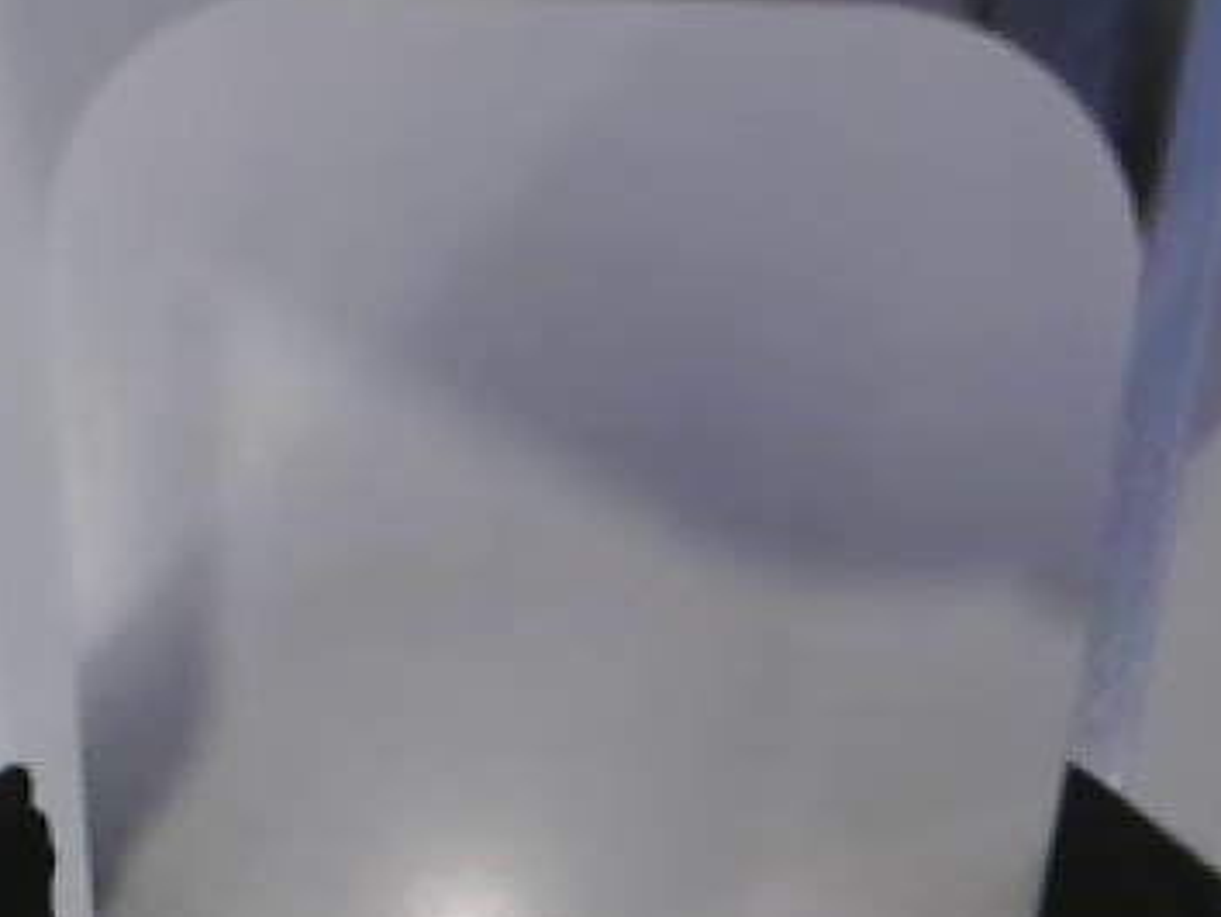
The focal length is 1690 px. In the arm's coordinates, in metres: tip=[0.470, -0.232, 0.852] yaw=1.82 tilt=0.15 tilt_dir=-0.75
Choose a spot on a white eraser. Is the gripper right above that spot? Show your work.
White eraser: at (584, 653)
Spot straight below the gripper: (505, 871)
Offset right in the image ≈ 0.005 m
Offset up in the image ≈ 0.024 m
Image right, in the arm's axes = (cos(yaw), sin(yaw)) = (cos(1.82), sin(1.82)) = (-0.247, 0.969)
Image up, in the arm's axes = (-sin(yaw), cos(yaw)) = (-0.969, -0.247)
Move = offset right × image right + offset up × image up = 0.005 × (-0.247, 0.969) + 0.024 × (-0.969, -0.247) = (-0.024, -0.001) m
Target = tip + move = (0.470, -0.232) + (-0.024, -0.001) = (0.446, -0.233) m
Distance to move = √((-0.024)² + (-0.001)²) = 0.024 m
Lined up (within 0.02 m)? 0.024 ≥ 0.02, so no
